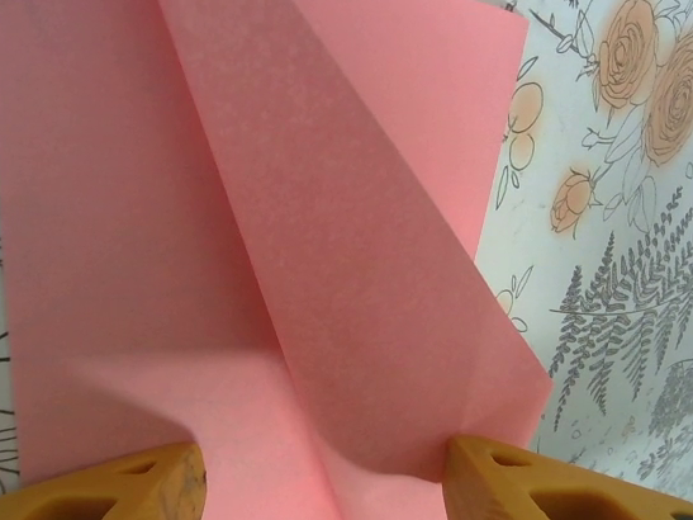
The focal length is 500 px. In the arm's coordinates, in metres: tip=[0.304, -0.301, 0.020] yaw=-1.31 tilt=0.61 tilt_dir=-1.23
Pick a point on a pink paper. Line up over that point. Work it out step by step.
Pink paper: at (228, 226)
Where the gripper would land: (286, 428)
Gap right in the picture: about -0.009 m
Gap up in the picture: about 0.045 m
Picture right, in the arm's axes = (cos(yaw), sin(yaw)) = (cos(-1.31), sin(-1.31)) = (0.258, -0.966)
Picture up, in the arm's axes = (-sin(yaw), cos(yaw)) = (0.966, 0.258)
Move = gap right * picture right + gap up * picture up = -0.009 * (0.258, -0.966) + 0.045 * (0.966, 0.258) = (0.041, 0.020) m
Goal = tip + move = (0.304, -0.301) + (0.041, 0.020) = (0.345, -0.281) m
Distance to move = sqrt(0.041^2 + 0.020^2) = 0.046 m
Lined up already (within 0.02 m)? 0.046 >= 0.02, so no
